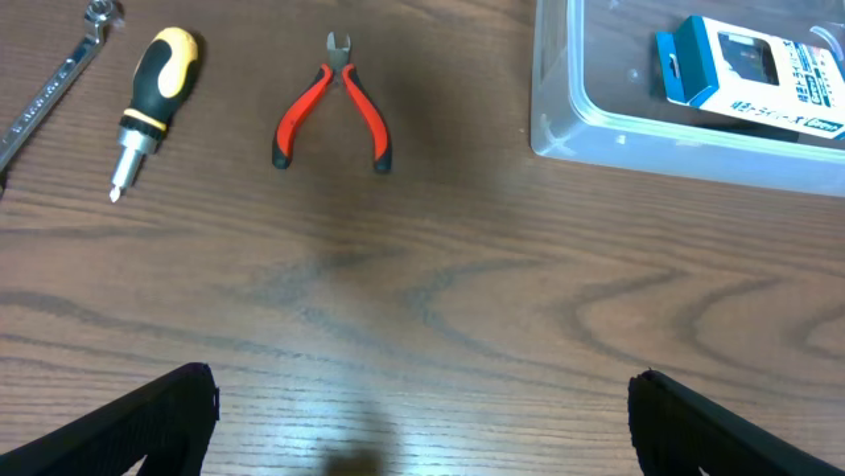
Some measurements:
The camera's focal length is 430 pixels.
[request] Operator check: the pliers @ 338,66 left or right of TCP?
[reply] left
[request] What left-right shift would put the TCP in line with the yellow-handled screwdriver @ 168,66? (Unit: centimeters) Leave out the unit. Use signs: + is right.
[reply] -16.4
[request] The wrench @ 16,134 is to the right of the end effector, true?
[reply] no
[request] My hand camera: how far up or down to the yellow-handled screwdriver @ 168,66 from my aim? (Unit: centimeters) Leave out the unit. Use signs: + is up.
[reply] +5.1
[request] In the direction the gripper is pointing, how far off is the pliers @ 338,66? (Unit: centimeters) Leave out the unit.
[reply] 26.6
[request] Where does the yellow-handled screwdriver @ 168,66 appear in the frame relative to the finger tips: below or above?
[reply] above
